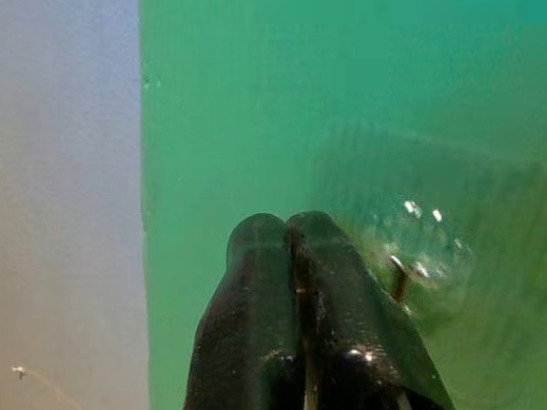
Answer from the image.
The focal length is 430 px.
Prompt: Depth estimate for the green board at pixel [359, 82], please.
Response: 0.098 m.

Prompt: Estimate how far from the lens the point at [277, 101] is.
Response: 0.114 m.

